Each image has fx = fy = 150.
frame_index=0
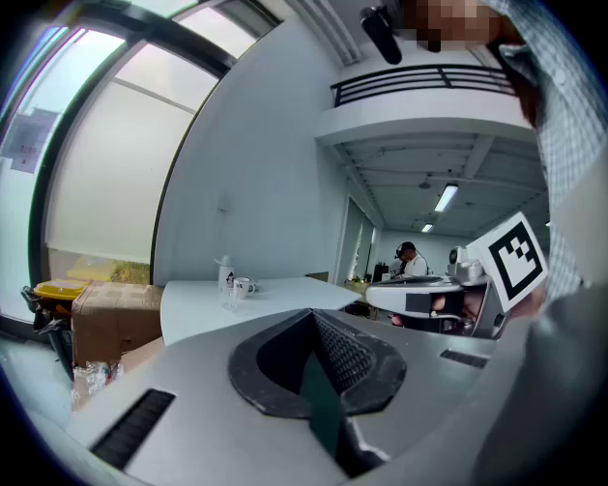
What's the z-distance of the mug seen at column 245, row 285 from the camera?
0.660 meters
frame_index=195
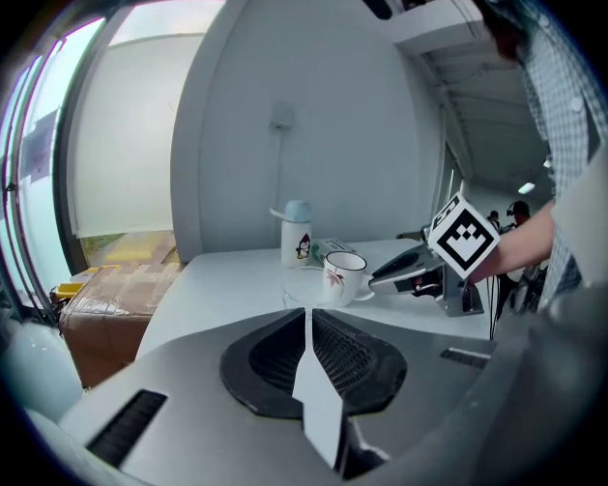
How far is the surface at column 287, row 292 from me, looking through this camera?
0.301 meters
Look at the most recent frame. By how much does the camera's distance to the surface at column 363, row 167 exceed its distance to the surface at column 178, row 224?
0.281 meters
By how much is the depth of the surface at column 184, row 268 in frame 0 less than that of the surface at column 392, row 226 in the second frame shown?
0.264 meters
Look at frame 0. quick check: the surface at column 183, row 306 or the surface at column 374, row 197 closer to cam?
the surface at column 183, row 306
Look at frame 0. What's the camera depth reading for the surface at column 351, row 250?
3.363 meters
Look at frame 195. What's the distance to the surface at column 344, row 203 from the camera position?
0.693 meters
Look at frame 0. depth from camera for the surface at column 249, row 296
0.726 meters
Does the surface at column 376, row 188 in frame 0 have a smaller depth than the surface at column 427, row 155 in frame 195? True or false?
false
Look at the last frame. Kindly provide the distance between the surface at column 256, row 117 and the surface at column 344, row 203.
0.529 meters
